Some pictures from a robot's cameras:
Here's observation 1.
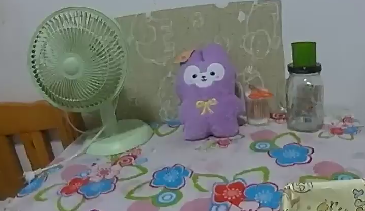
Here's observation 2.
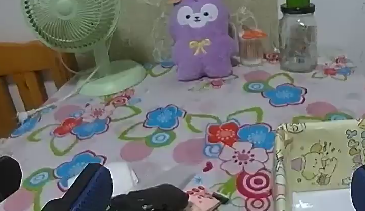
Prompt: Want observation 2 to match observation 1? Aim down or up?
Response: up

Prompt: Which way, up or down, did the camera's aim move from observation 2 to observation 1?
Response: up

